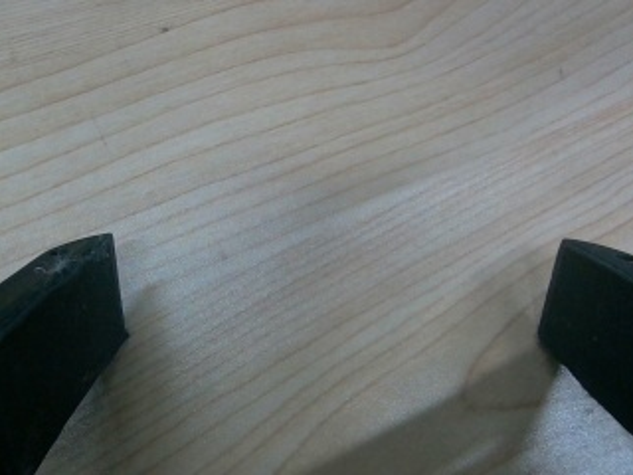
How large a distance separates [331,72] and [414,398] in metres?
0.093

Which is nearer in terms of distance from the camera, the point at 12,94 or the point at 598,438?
the point at 598,438

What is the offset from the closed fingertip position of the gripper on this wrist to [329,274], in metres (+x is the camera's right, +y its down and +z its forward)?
(0.000, 0.001, -0.011)

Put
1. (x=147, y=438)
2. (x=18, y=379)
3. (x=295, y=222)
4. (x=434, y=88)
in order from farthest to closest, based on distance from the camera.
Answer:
(x=434, y=88) → (x=295, y=222) → (x=147, y=438) → (x=18, y=379)

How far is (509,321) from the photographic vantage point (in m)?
0.100

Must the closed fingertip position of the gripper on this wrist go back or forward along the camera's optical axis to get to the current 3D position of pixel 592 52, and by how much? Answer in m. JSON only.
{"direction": "forward", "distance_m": 0.024}

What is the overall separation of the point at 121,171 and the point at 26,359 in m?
0.064

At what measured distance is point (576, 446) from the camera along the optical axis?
9.0 centimetres

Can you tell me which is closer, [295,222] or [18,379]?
[18,379]

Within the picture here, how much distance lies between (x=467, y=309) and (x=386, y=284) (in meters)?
0.019

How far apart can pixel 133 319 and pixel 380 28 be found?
0.373ft

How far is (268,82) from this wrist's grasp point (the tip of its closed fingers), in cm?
5.7

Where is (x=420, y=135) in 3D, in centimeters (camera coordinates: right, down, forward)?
(2.9, -2.8, 12.1)

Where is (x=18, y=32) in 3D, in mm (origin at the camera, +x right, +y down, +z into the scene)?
(-94, -65, 130)

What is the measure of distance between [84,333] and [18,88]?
0.092 m

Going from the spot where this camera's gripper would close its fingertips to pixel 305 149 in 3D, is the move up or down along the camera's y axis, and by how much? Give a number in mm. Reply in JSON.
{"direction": "up", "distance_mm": 31}

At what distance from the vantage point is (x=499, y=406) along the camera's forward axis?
92 mm

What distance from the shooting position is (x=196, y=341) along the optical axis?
0.094 metres

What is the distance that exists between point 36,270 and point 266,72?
0.286ft

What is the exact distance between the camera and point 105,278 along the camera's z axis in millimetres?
76

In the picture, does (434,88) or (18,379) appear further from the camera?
(434,88)

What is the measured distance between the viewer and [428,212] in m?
0.111

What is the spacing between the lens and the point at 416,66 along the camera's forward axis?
13.2cm

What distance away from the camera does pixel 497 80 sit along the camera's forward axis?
131 mm

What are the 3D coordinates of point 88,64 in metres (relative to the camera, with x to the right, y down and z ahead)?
(-0.069, -0.053, 0.126)

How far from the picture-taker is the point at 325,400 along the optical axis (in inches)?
3.57

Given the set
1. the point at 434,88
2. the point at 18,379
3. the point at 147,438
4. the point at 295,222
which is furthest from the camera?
the point at 434,88
